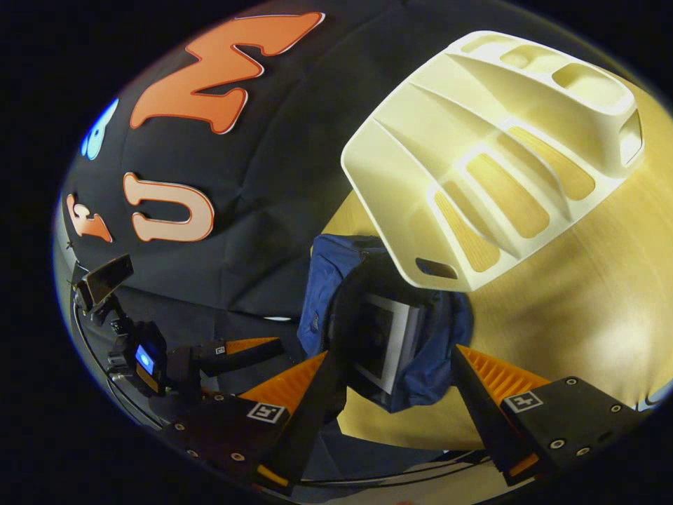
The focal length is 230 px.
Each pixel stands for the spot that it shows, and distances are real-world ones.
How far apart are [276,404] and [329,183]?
1.813 feet

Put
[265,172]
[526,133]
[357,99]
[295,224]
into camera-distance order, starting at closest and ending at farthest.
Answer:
[526,133]
[357,99]
[265,172]
[295,224]

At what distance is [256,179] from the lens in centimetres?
49.3

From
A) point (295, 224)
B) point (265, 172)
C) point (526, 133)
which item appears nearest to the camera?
point (526, 133)

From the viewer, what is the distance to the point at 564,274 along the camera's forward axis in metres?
0.154

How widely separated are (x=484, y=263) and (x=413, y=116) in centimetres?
24.8

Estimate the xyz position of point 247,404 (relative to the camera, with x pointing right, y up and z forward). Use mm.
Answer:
(-43, -71, 70)

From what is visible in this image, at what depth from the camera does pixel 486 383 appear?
7.2 centimetres

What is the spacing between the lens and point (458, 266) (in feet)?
0.916

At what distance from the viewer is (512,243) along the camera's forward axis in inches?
8.57

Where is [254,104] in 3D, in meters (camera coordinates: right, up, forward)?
(-0.178, 0.319, 0.326)

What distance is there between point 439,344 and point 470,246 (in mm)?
160

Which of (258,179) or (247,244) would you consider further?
(247,244)

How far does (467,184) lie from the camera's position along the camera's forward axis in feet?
0.955

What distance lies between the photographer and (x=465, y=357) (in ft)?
0.341

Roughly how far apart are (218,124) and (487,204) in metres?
0.514

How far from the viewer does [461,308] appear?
0.823 ft

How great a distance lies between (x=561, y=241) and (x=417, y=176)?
244 millimetres

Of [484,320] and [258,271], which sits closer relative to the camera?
[484,320]

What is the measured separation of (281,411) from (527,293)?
0.279m

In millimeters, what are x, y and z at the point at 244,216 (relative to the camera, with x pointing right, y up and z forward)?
(-256, 111, 577)

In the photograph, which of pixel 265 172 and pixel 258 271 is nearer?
pixel 265 172

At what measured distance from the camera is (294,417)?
0.224ft
